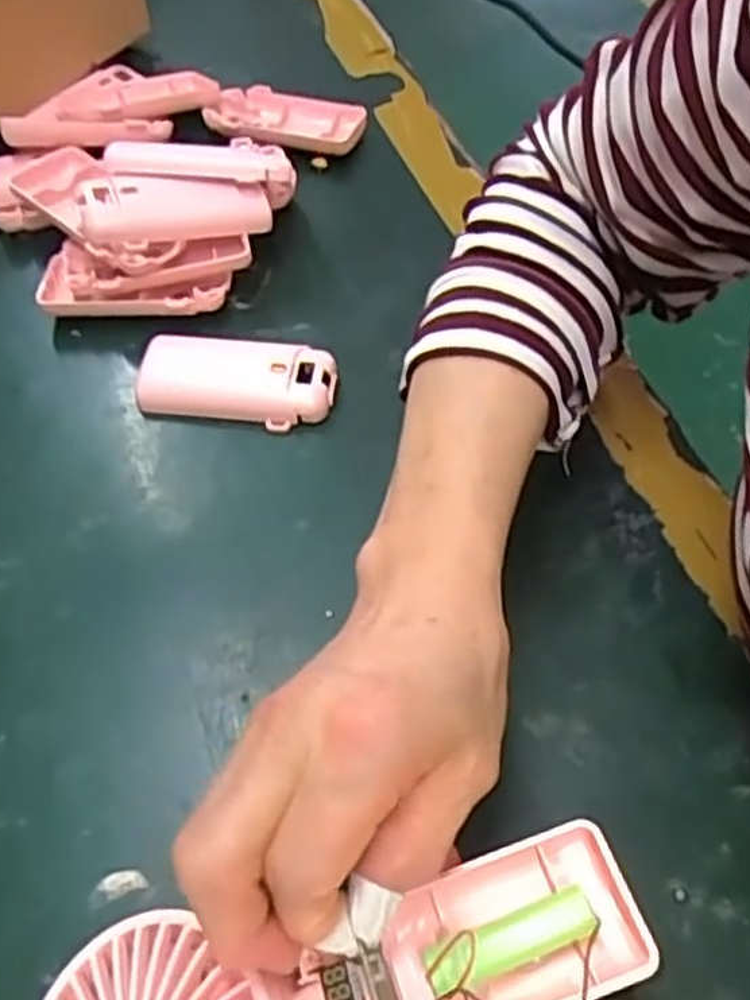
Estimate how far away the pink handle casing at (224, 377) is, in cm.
43.2
